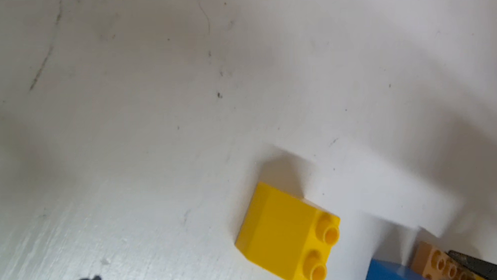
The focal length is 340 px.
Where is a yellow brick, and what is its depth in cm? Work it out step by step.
Pixel: (289, 235)
Edges: (245, 217), (328, 256)
Size in pixels = √((328 - 245)² + (256 - 217)²) = 92 px
Real size ≈ 4.1 cm
Distance = focal length × real size / size in pixels = 340 × 4.1 / 92 = 15.2 cm
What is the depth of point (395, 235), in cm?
21.9
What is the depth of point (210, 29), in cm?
14.5
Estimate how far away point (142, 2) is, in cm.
13.1
